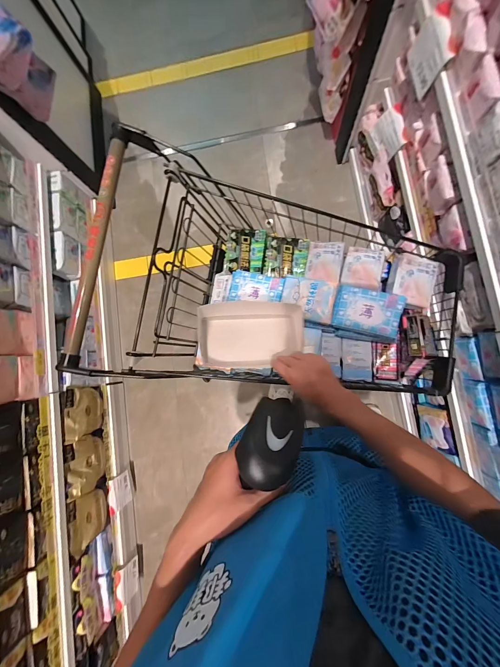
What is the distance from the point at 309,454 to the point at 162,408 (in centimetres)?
119.4

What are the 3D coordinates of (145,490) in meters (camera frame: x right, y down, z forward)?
(-0.544, 0.812, 1.411)

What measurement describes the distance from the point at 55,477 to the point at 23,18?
75.13 inches

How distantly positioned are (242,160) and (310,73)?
663 mm

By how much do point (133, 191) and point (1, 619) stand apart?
1858 mm

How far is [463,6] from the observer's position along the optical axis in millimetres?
626

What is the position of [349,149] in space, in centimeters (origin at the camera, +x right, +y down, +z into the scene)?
(47.7, -88.3, 130.2)

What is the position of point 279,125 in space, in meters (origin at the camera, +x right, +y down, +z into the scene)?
(0.164, -1.170, 1.533)

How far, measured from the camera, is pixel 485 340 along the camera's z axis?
766 mm

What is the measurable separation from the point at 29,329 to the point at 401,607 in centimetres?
124.0

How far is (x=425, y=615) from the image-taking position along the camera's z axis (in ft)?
0.551

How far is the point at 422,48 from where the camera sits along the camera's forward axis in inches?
28.97

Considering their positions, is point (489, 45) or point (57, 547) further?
point (57, 547)

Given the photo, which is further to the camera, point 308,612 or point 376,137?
point 376,137

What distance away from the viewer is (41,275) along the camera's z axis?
107.5 cm

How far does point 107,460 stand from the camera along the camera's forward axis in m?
1.258

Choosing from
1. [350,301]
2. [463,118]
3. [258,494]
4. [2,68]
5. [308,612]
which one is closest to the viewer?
[308,612]

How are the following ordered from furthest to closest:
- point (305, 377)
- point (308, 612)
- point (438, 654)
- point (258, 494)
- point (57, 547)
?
point (57, 547), point (305, 377), point (258, 494), point (308, 612), point (438, 654)

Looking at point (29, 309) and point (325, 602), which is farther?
point (29, 309)

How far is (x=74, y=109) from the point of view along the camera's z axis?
1.455 m

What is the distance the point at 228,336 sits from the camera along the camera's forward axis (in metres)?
0.561

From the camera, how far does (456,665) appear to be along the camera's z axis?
14.5 centimetres

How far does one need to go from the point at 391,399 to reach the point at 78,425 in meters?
1.380
